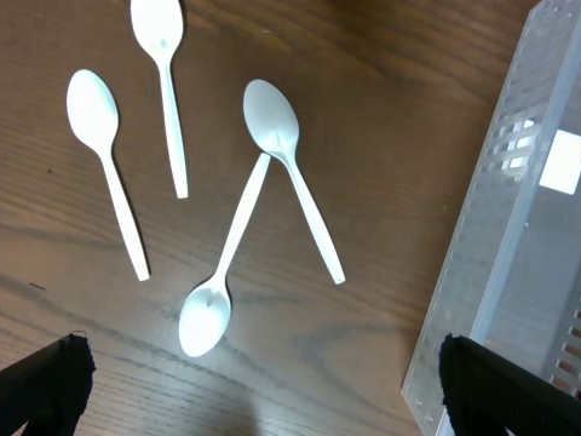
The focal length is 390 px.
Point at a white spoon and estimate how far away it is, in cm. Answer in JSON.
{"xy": [271, 119], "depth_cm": 29.8}
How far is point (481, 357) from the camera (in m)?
0.078
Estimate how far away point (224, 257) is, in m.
0.305
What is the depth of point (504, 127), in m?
0.279
